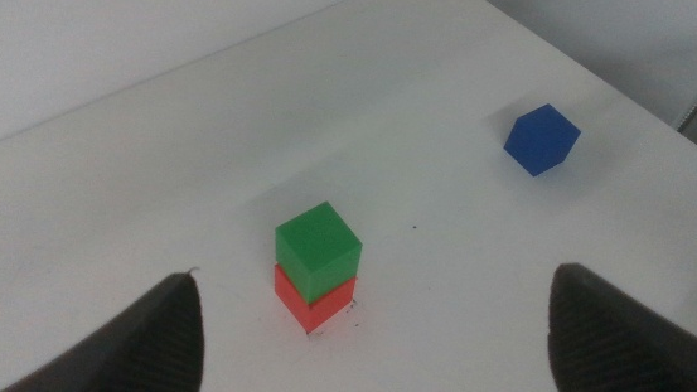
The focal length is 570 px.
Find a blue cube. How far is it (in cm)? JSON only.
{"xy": [542, 139], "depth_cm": 61.3}
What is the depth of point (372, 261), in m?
0.56
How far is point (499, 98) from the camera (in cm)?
72.8
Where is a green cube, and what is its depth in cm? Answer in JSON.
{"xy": [319, 242], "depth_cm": 43.6}
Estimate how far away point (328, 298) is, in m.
0.48
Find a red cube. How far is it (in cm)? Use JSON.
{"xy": [311, 315], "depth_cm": 48.1}
